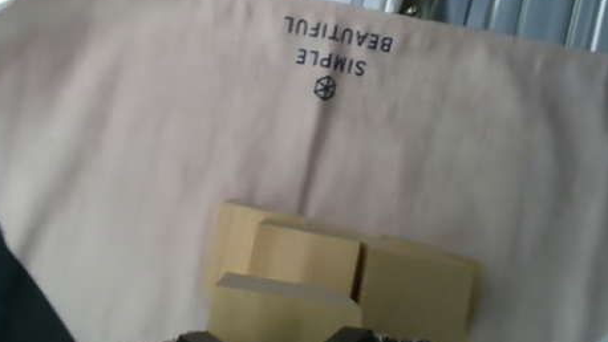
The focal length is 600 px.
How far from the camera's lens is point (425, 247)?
1.439ft

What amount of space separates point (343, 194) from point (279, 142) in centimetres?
6.2

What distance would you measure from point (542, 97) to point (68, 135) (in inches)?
13.94

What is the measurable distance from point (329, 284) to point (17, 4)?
0.29 metres

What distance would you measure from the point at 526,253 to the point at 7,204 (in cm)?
38.6

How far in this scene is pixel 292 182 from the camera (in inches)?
17.60

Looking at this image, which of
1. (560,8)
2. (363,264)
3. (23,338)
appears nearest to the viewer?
(363,264)

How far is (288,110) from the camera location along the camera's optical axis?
1.468ft

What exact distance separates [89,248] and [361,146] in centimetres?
21.5

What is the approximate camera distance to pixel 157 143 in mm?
442

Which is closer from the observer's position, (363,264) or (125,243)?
(363,264)

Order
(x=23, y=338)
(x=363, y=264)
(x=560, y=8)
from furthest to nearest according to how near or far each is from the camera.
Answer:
(x=560, y=8) → (x=23, y=338) → (x=363, y=264)

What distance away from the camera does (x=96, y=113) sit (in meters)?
0.44

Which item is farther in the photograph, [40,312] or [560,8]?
[560,8]

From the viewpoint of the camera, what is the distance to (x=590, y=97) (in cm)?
46.0

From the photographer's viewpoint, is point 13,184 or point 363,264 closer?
point 363,264

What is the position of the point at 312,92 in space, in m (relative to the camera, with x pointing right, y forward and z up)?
(0.006, 0.448, 0.059)

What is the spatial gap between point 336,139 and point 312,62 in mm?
60

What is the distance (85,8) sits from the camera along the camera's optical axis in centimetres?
43.4

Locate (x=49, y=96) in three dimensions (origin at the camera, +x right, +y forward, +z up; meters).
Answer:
(-0.187, 0.438, 0.055)

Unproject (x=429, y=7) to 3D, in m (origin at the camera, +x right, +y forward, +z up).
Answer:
(0.092, 0.444, 0.120)

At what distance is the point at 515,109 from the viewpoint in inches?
17.98

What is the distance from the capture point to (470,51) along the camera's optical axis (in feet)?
1.49
